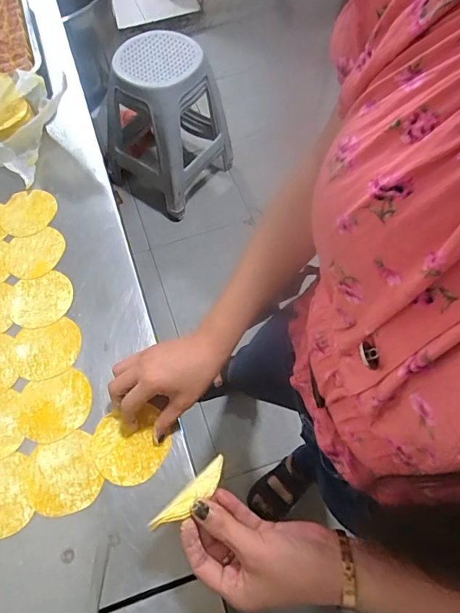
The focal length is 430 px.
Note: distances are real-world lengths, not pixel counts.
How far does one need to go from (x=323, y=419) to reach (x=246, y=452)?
877 millimetres

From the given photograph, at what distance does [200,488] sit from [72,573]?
16.9 cm

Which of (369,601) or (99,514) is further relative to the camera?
(99,514)

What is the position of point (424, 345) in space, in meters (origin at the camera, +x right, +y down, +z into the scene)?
(0.093, 0.018, 0.219)

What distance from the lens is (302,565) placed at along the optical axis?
332 mm

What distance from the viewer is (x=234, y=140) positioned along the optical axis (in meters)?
1.611

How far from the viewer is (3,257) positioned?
21.94 inches

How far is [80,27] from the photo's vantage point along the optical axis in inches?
46.46

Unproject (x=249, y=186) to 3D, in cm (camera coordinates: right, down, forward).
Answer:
(7.2, -46.8, 162.6)

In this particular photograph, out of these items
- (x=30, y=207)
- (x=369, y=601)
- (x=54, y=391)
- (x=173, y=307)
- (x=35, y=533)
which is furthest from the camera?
(x=173, y=307)

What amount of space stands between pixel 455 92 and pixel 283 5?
2.011 m

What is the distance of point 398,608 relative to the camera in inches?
12.64

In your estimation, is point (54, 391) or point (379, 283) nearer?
point (379, 283)

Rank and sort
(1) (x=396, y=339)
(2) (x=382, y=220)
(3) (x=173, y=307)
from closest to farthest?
(2) (x=382, y=220)
(1) (x=396, y=339)
(3) (x=173, y=307)

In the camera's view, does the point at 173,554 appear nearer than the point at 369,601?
No

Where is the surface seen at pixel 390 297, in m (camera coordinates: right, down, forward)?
(0.081, -0.006, 0.228)

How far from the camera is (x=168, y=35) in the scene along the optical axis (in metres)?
1.215

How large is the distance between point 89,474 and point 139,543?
0.083 meters

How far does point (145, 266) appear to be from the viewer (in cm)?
143.9

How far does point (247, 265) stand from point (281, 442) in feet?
3.008

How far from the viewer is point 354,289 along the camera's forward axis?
24.9 centimetres

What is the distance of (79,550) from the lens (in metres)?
0.423

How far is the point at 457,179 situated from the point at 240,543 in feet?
0.962
